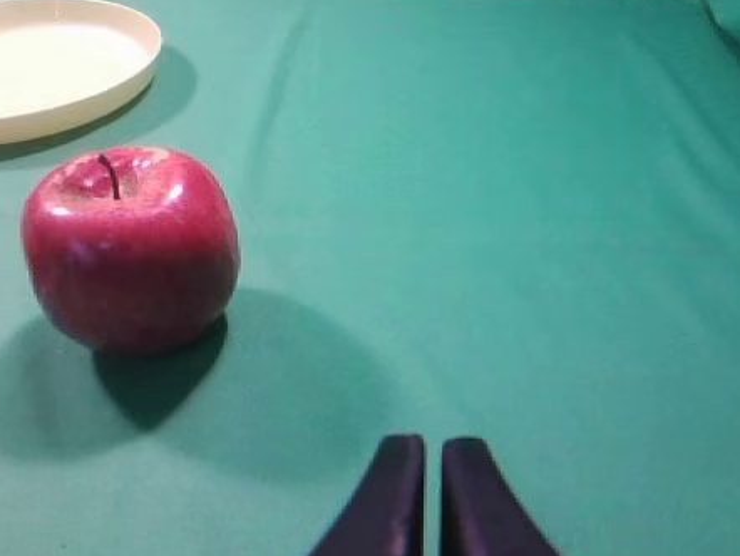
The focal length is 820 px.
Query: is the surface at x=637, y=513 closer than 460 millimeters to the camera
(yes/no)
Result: yes
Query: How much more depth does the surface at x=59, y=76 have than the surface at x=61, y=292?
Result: 246 millimeters
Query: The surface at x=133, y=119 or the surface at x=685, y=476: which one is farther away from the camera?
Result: the surface at x=133, y=119
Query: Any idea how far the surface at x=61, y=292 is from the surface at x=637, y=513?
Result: 211 millimeters
